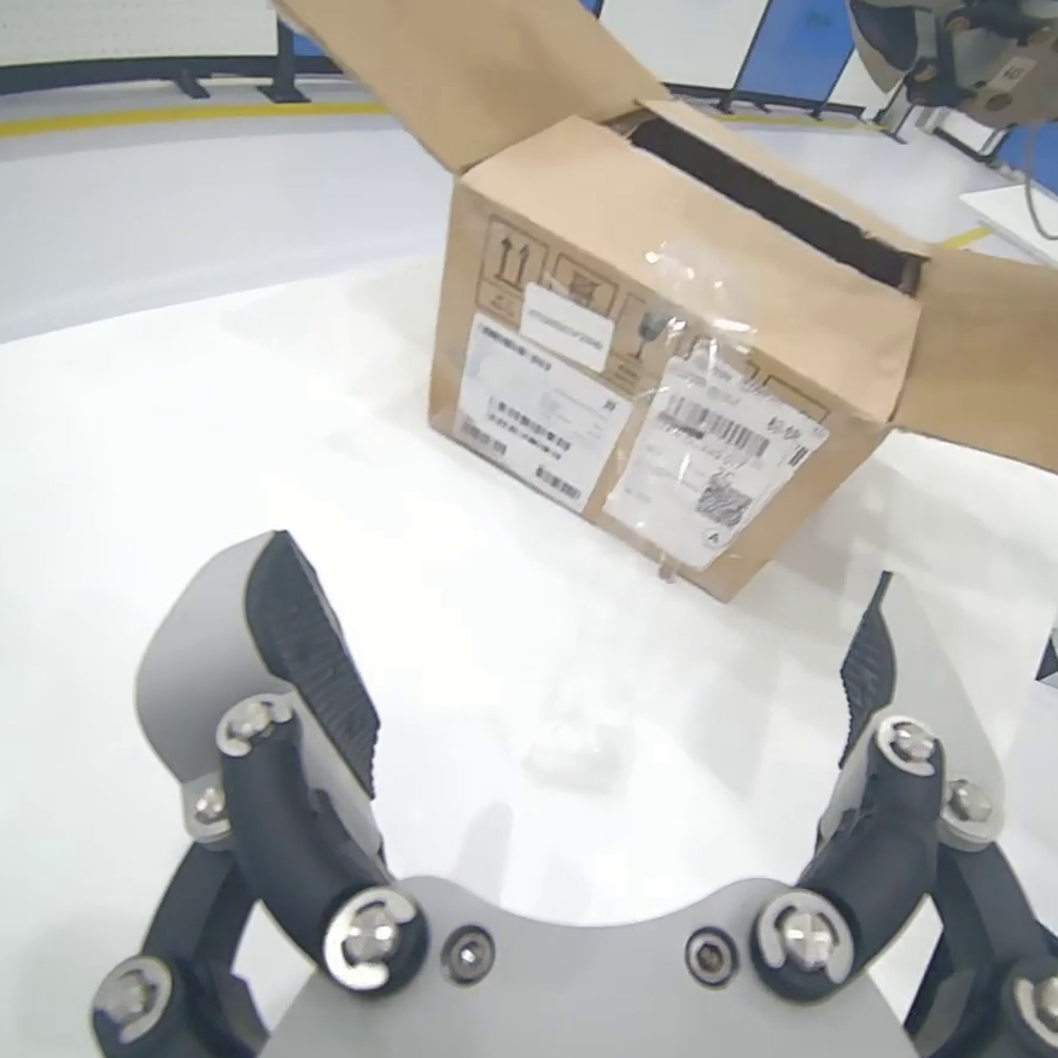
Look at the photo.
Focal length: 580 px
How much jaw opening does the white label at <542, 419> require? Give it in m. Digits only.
0.10

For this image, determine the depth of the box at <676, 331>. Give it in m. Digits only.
0.27

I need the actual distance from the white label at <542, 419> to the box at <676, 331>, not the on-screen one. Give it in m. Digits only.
0.10

